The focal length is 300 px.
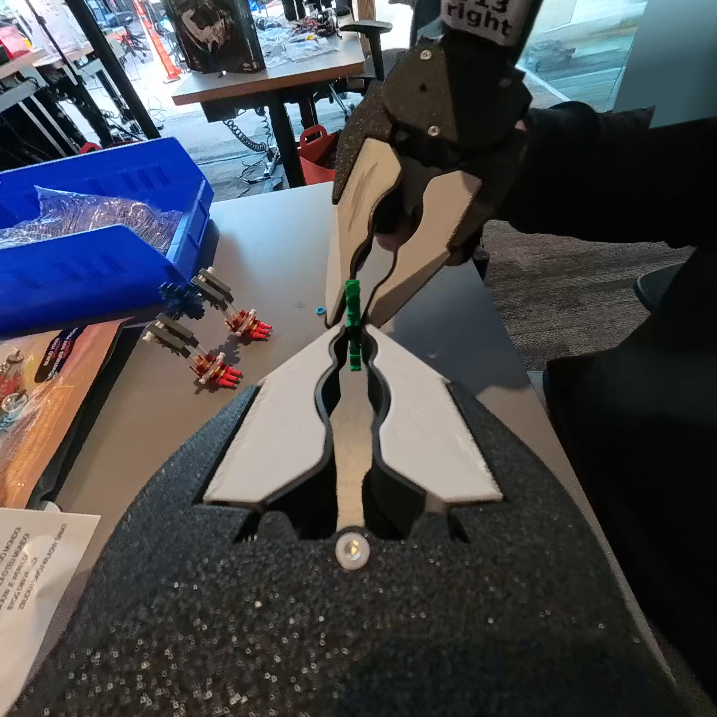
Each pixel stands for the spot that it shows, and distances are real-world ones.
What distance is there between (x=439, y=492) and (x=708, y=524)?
23.1cm

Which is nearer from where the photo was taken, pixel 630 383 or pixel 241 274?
pixel 630 383

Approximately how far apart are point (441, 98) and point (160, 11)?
618.6 centimetres

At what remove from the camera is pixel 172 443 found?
25.6 cm

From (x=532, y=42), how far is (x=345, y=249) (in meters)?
4.345

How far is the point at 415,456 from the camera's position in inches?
2.84

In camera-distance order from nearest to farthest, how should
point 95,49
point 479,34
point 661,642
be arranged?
1. point 479,34
2. point 661,642
3. point 95,49

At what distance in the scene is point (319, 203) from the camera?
1.478 feet

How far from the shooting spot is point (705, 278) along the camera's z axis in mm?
206

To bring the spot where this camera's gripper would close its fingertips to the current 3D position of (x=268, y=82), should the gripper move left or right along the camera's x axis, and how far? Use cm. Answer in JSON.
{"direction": "left", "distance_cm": 33.7}

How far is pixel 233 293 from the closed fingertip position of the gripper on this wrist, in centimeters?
26.1

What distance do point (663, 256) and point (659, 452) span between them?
1598 mm

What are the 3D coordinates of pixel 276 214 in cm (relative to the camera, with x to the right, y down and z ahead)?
(-12.3, -21.6, 45.0)

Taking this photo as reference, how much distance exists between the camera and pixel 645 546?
0.203 meters

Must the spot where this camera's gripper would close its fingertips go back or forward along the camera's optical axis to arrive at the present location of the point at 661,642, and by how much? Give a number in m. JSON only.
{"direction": "forward", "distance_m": 0.035}

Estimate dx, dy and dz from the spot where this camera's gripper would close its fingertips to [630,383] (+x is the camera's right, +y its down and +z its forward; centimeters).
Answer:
(21.8, 3.5, 9.0)

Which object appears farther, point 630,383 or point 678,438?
point 630,383

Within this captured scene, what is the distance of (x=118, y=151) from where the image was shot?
39.5cm

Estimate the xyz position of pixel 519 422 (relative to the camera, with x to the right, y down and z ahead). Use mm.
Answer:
(123, 49, 229)

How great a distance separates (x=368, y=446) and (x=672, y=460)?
0.200 meters

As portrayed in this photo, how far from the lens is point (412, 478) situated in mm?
67

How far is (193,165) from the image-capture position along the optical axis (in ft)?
1.371

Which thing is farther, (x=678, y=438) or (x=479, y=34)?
(x=678, y=438)

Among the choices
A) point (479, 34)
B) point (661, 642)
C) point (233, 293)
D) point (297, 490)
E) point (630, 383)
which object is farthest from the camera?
point (233, 293)

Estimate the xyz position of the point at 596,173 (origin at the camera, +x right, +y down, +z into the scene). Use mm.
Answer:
(193, -151, 244)

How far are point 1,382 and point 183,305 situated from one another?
24.1cm

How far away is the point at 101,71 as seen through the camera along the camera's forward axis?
2528 millimetres
